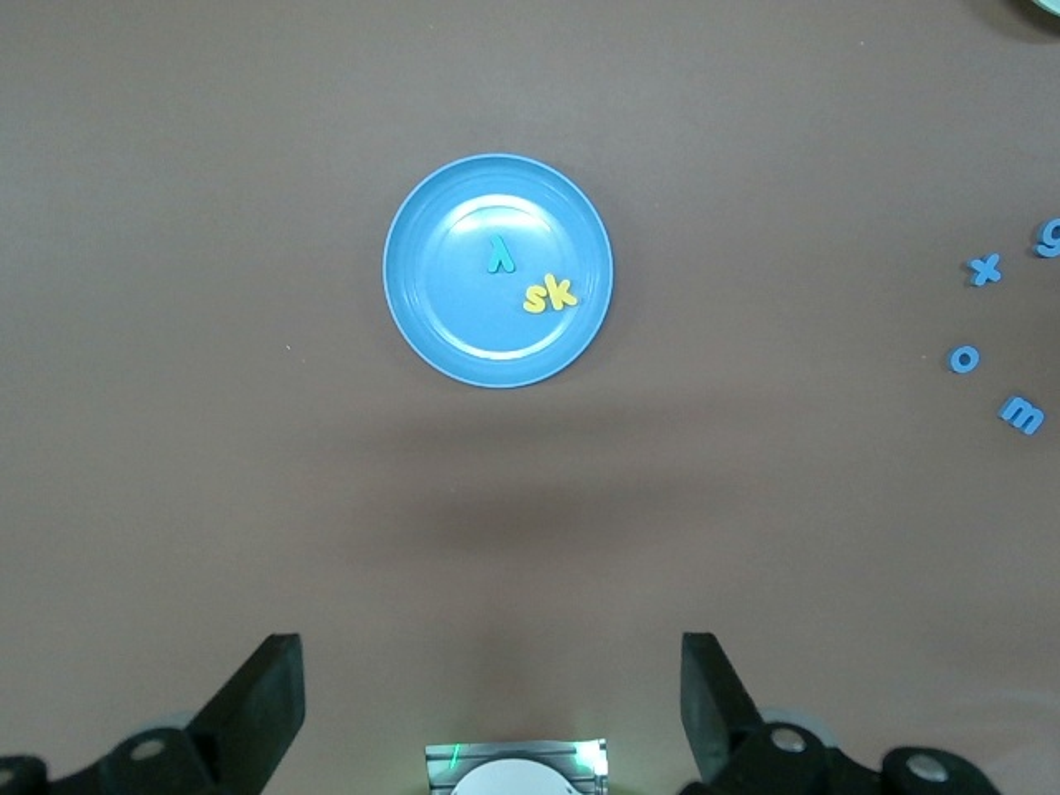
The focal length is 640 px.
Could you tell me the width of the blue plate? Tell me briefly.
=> Side to side, the width of the blue plate is about 198 mm.
